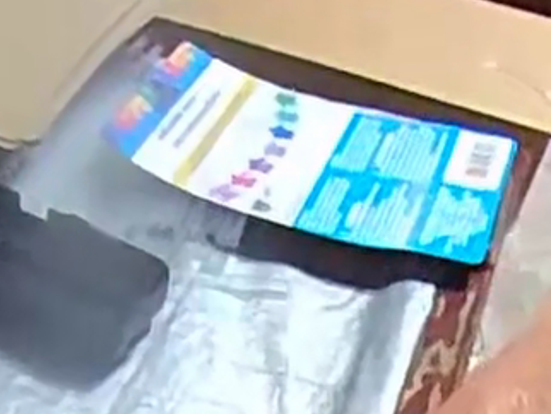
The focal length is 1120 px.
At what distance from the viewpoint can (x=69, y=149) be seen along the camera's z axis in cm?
50.7

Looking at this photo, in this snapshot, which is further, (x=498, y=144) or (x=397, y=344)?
(x=498, y=144)

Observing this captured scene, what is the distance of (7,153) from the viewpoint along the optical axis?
50.2 cm

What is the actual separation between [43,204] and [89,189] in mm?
22

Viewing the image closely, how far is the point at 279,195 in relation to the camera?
0.521 metres

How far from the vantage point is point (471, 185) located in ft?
1.757

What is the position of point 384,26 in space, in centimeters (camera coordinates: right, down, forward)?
(10.1, -16.9, 106.2)

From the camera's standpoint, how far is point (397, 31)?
1059 mm

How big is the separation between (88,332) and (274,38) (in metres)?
0.594

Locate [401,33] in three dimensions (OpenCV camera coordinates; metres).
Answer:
(0.118, -0.163, 1.068)

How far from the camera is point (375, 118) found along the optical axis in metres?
0.585

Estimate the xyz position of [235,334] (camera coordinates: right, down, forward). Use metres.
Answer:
(-0.017, 0.053, 0.470)

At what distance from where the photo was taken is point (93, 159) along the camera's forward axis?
0.507 metres

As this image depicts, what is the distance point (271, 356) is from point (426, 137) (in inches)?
6.67

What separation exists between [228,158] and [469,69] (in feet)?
1.914

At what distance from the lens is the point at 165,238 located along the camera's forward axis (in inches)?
19.88

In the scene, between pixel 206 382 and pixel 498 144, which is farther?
pixel 498 144

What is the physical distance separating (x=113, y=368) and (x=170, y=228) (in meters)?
0.083

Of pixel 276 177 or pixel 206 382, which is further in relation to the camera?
pixel 276 177

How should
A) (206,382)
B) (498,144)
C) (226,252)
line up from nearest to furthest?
(206,382) < (226,252) < (498,144)

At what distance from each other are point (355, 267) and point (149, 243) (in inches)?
3.64

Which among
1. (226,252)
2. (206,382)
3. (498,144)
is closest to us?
(206,382)

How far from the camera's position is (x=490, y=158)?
1.809 ft
